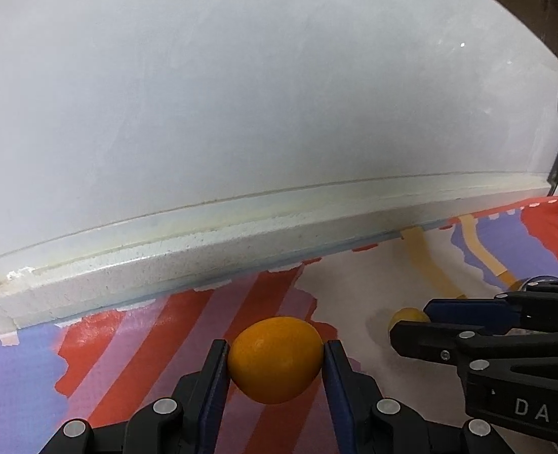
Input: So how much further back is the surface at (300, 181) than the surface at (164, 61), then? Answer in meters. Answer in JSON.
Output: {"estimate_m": 0.078}
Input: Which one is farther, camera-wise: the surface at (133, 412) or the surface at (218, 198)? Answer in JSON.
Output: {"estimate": "surface at (218, 198)"}
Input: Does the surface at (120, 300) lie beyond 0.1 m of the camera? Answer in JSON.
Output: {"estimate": true}
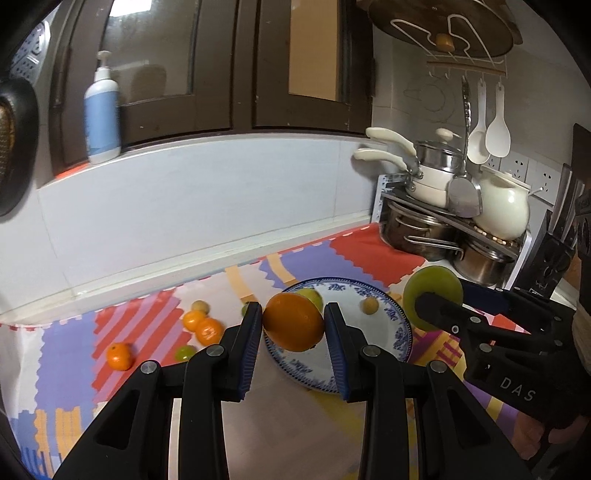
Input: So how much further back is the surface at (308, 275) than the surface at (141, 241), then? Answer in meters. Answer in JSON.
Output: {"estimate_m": 0.117}
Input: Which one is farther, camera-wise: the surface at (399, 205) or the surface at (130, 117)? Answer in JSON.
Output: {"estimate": "surface at (399, 205)"}
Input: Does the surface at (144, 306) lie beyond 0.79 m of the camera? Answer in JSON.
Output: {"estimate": false}
